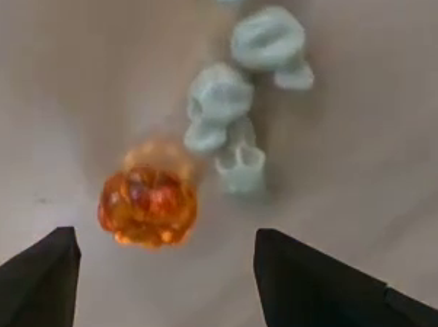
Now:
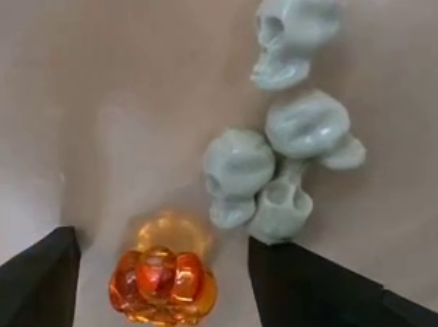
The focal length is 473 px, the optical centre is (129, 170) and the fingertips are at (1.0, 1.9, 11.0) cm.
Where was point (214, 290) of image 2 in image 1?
[193, 208]
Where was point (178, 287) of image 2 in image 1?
[161, 207]
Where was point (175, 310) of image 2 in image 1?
[160, 229]
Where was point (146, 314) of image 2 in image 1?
[133, 234]
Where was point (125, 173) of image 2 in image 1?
[116, 99]
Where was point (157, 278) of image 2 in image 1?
[142, 198]
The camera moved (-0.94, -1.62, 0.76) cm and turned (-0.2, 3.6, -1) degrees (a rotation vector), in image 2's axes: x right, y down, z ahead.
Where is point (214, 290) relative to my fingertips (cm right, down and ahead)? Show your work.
Match in image 1: (193, 208)
Lens distortion: small
With the camera's turn undone = (193, 208) rotated by (0.2, -3.6, 1) degrees = (162, 207)
Shift in y = 207 − 290 = -83 px
Pixels from centre = 207 − 170 = 37 px
Depth = (focal length × move down − pixels from centre × move ahead) ÷ shift = (473 × (-1.62) − 37 × 0.76) ÷ (-83) = (-766.26 − 28.12) ÷ (-83) = -794.38 ÷ (-83) = 9.6 cm
Right of the camera = (x − centre x) × depth ÷ focal length = (214 − 129) × 9.6 ÷ 473 = 1.7 cm
Down from the camera = (y − centre y) × depth ÷ focal length = (290 − 170) × 9.6 ÷ 473 = 2.4 cm
From the fingertips = (right, down, depth) − fingertips = (1.7, 2.4, 9.6) − (1.0, 1.9, 11.0) = (0.7, 0.5, -1.4) cm
Would the fingertips close on that exact spot? yes
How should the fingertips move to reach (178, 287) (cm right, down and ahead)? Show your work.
Match in image 1: (161, 207)
Lens distortion: small
With the camera's turn undone = (161, 207) rotated by (0.2, -3.6, 1) degrees = (131, 206)
Shift in y = 206 − 287 = -81 px
Pixels from centre = 206 − 170 = 36 px
Depth = (focal length × move down − pixels from centre × move ahead) ÷ shift = (473 × (-1.62) − 36 × 0.76) ÷ (-81) = (-766.26 − 27.36) ÷ (-81) = -793.62 ÷ (-81) = 9.8 cm
Right of the camera = (x − centre x) × depth ÷ focal length = (178 − 129) × 9.8 ÷ 473 = 1.0 cm
Down from the camera = (y − centre y) × depth ÷ focal length = (287 − 170) × 9.8 ÷ 473 = 2.4 cm
From the fingertips = (right, down, depth) − fingertips = (1.0, 2.4, 9.8) − (1.0, 1.9, 11.0) = (0.0, 0.5, -1.2) cm
Would the fingertips close on that exact spot? yes
